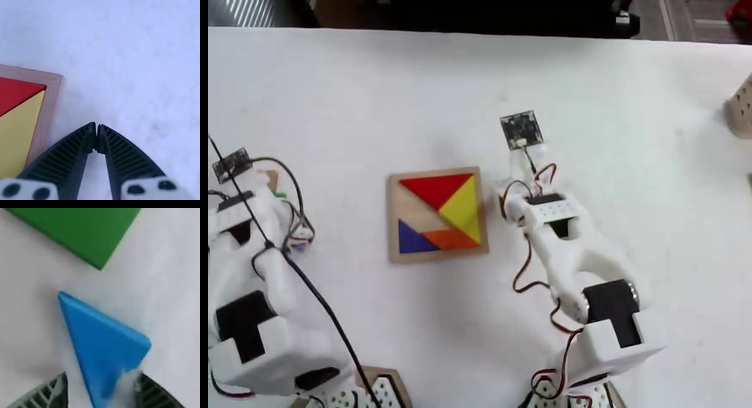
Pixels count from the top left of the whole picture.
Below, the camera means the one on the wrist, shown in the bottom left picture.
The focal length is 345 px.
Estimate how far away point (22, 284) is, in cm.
11.2
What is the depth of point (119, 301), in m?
0.114
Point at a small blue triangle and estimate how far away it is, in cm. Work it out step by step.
Pixel: (103, 343)
Opposite edges: (76, 358), (146, 336)
Size in pixels = √((146 - 76)² + (358 - 336)²) = 73 px
True size ≈ 2.4 cm
Depth = focal length × true size / size in pixels = 345 × 2.4 / 73 = 11.3 cm
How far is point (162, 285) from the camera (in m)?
0.113
